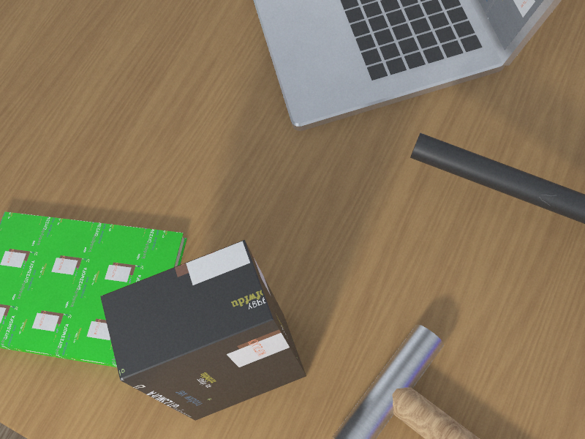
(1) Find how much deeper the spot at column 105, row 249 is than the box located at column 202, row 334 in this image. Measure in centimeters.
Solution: 20.6 cm
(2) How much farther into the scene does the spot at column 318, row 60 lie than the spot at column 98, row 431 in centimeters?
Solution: 11.4 cm
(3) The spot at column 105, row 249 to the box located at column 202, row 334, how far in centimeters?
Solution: 24.1 cm
